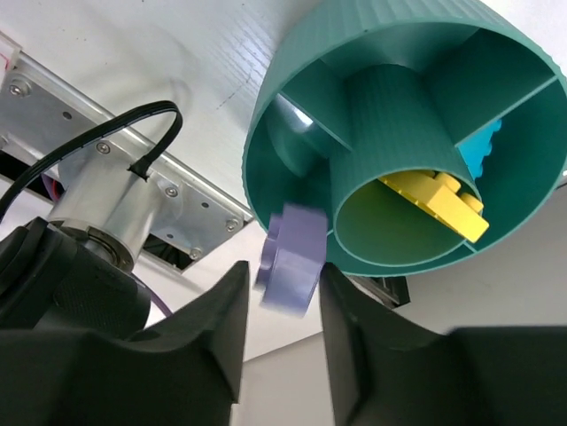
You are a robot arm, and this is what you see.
[request] Gripper's leading side when heading for the cyan lego located at x=478, y=151, camera view: right or left?
[reply] Right
[request] Drawing a vertical line through the cyan lego located at x=478, y=151, how many of the lilac lego located at x=288, y=262 and the cyan lego located at x=478, y=151 lie strictly to its right in the picture: none or one?
[reply] None
